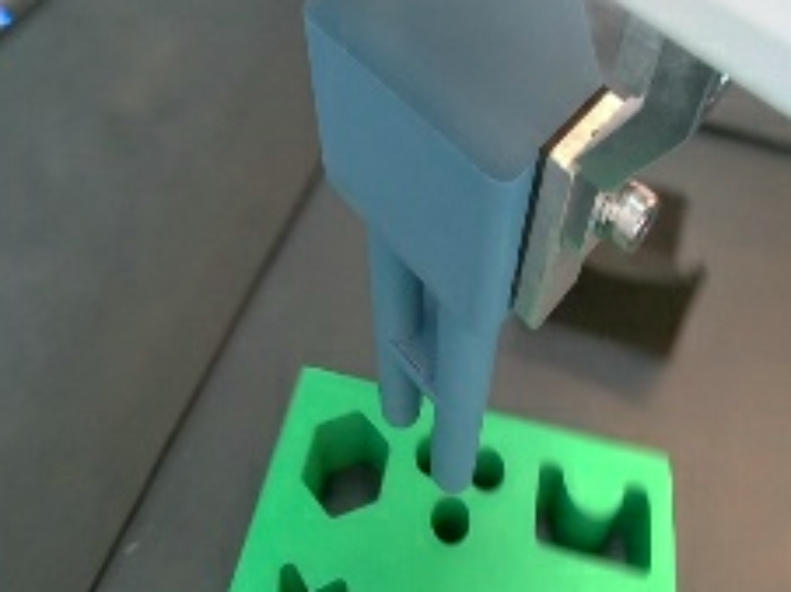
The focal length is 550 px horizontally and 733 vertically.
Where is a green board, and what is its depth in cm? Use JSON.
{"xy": [551, 579], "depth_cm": 29.0}
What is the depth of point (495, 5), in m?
0.147
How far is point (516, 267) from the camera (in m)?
0.144
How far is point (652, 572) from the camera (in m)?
0.289
